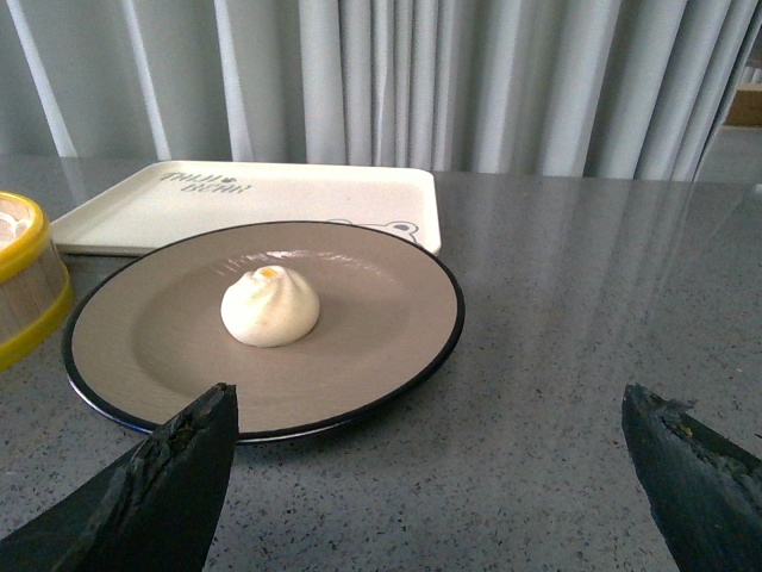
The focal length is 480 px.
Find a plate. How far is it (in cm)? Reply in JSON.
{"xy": [393, 333], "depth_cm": 28.7}
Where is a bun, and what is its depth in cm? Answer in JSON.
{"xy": [270, 308], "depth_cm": 26.9}
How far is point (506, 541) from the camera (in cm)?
20.3
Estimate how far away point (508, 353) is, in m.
0.319
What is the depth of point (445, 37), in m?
0.597
